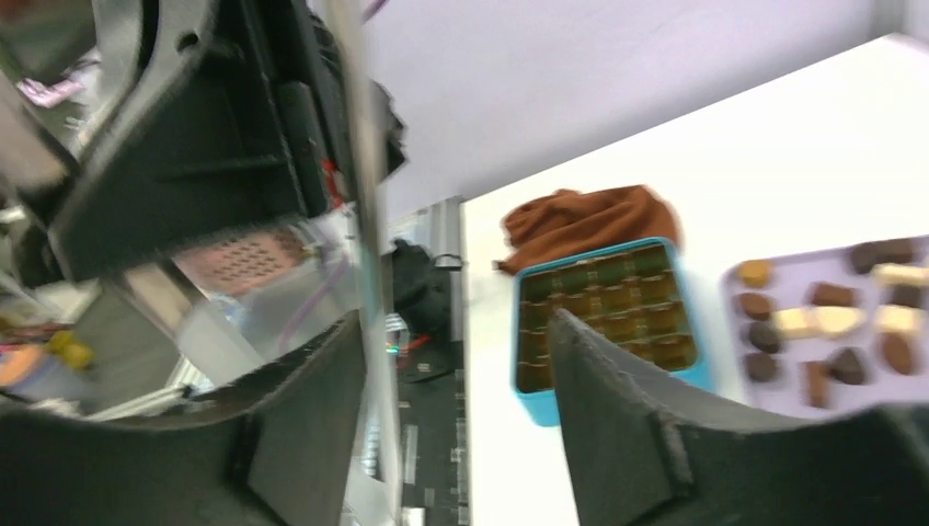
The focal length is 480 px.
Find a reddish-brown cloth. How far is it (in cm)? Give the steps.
Pixel: (569, 224)
Opposite edges: (510, 236), (669, 209)
Size in the image = sqrt((669 - 510)^2 + (236 - 209)^2) = 161 px
Real size: about 21.6 cm
Depth = focal length * real size / size in the image = 480 * 21.6 / 161 = 64.4 cm
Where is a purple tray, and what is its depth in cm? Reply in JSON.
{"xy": [798, 269], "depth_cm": 49.0}
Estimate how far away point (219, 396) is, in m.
0.082
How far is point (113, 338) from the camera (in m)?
3.139
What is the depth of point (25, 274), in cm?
11.0
